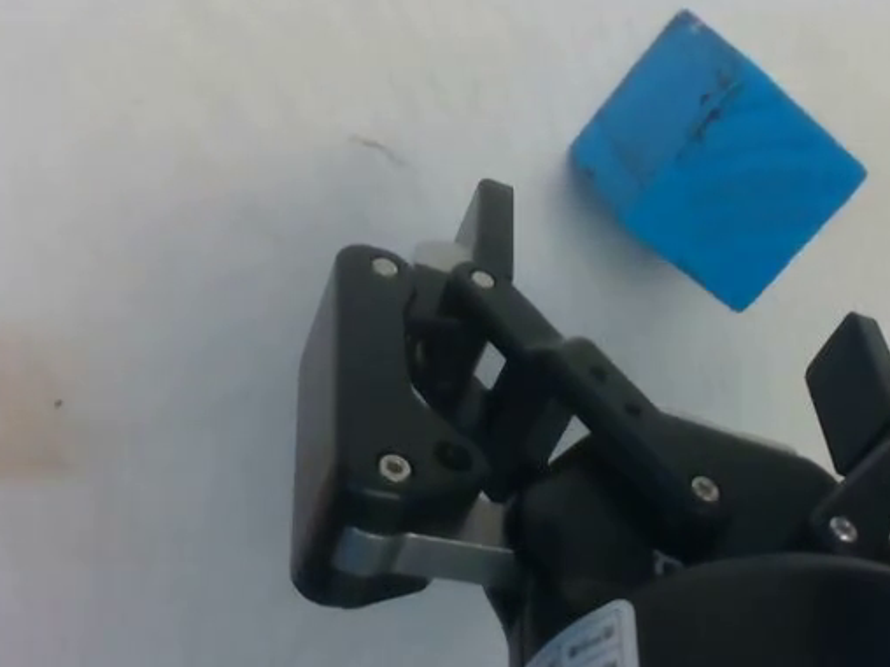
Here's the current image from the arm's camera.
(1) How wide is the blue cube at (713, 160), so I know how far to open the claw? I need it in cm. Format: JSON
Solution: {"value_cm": 4.8}
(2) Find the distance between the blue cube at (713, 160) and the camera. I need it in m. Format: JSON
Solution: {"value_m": 0.259}
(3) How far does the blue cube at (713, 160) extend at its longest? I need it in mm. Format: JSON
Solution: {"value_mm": 67}
